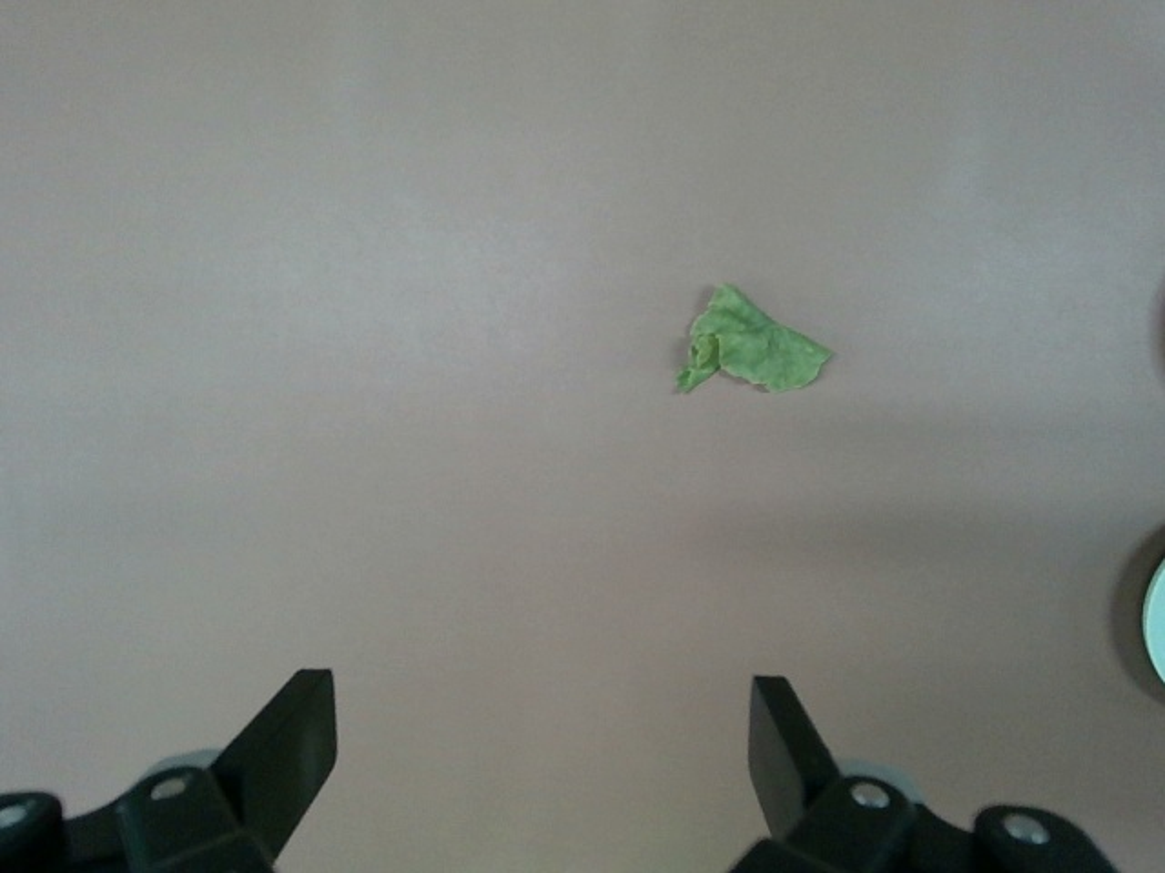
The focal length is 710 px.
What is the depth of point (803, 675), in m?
0.649
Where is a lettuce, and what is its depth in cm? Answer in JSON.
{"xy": [750, 346], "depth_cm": 59.4}
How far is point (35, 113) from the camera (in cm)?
63.5
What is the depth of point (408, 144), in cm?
61.2
